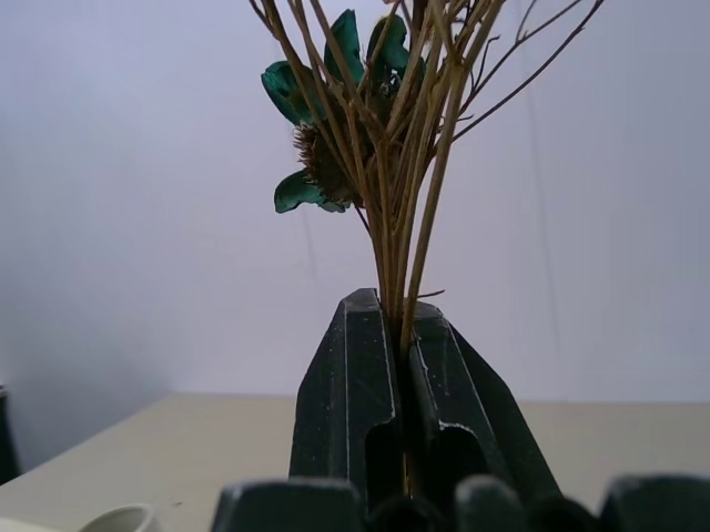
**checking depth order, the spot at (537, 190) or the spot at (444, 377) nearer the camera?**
the spot at (444, 377)

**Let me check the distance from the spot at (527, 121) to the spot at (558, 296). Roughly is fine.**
0.25 m

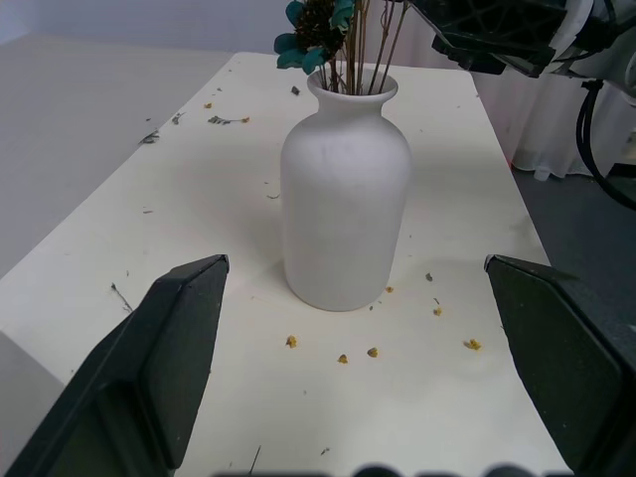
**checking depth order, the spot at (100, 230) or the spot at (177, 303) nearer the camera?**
the spot at (177, 303)

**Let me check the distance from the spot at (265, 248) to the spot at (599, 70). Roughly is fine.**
0.25 m

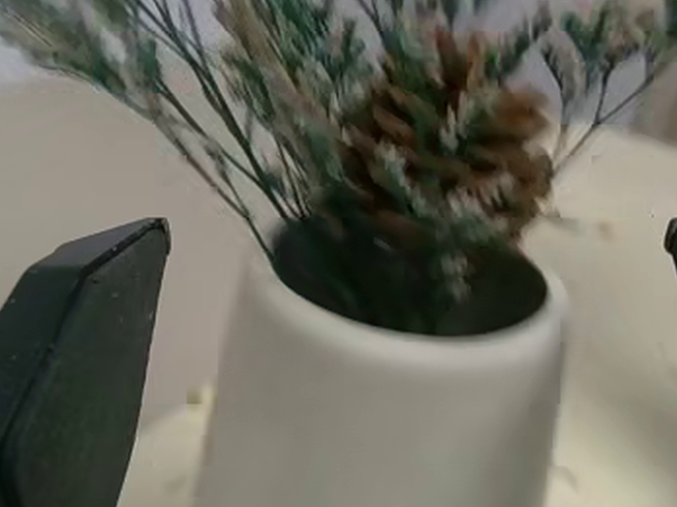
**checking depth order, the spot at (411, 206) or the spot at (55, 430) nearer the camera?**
the spot at (55, 430)

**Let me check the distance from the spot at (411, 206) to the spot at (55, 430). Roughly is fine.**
0.06 m

